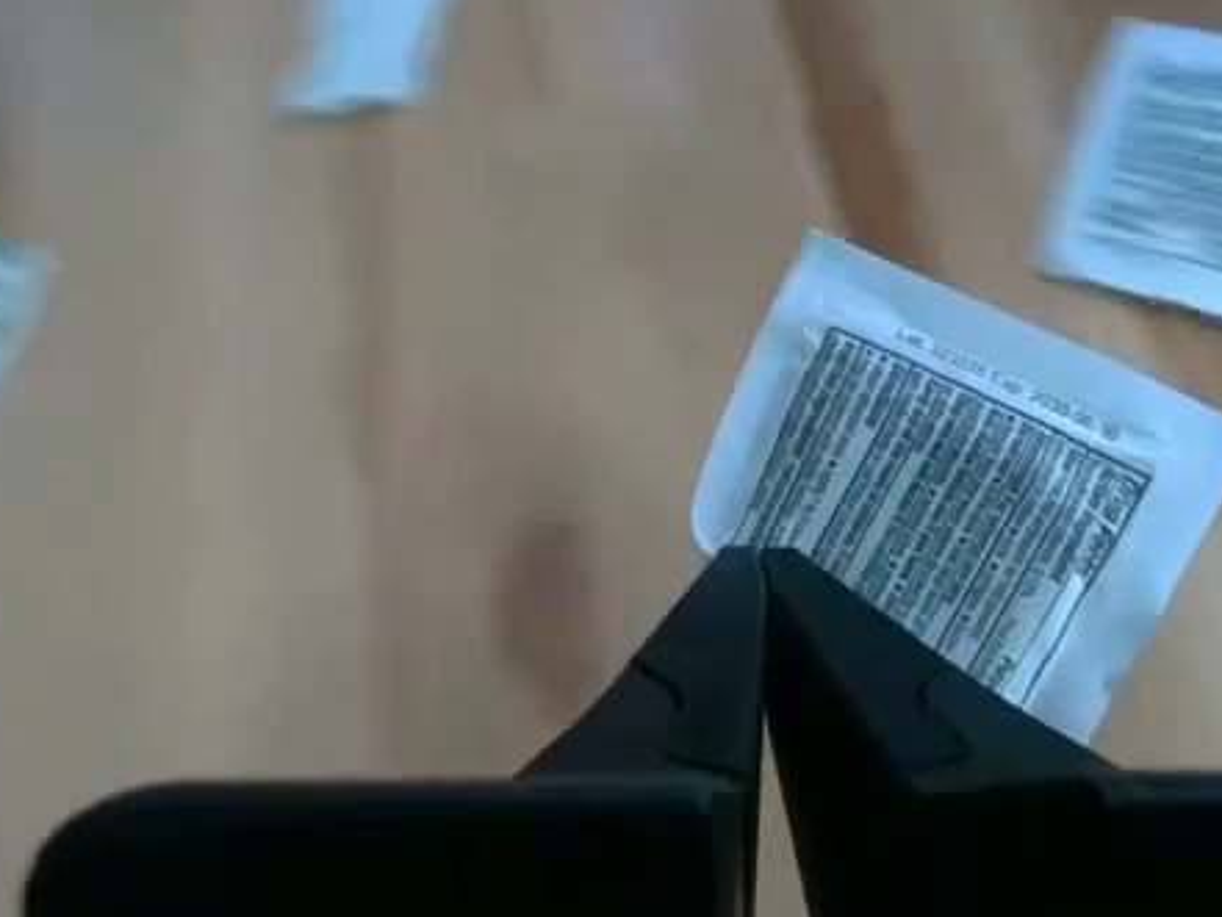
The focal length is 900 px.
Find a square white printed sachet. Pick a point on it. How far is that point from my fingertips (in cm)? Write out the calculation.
Where the fingertips would meet: pixel (770, 580), depth ≈ 10.9 cm
Square white printed sachet: pixel (973, 486), depth ≈ 10.5 cm
Forward = object depth - fingertip depth = 10.5 - 10.9 = -0.4 cm
Right of the fingertips ≈ 2.3 cm
Down from the fingertips ≈ -1.2 cm
Total distance = √(forward² + right² + down²) = √((-0.4)² + 2.3² + (-1.2)²) = 2.6 cm
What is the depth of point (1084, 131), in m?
0.164
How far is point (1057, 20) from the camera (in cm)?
17.4
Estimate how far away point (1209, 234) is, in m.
0.152
